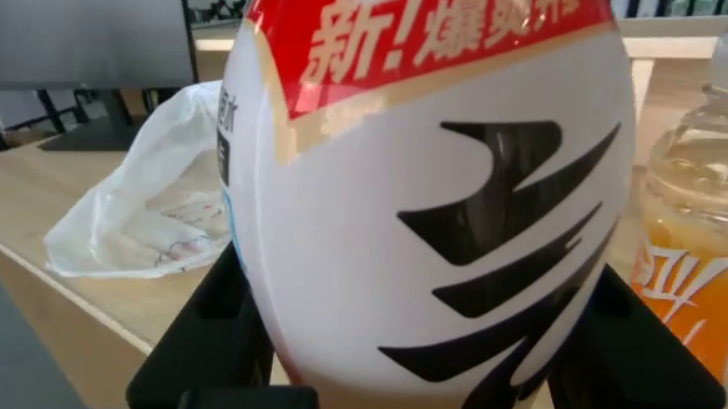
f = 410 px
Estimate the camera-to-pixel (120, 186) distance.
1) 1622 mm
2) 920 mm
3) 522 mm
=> 3
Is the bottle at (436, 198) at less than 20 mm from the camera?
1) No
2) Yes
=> 1
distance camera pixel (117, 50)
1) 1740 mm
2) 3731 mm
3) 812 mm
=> 3
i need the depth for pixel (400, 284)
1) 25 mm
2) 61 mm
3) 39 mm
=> 2
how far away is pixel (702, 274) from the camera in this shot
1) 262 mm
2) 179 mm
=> 2
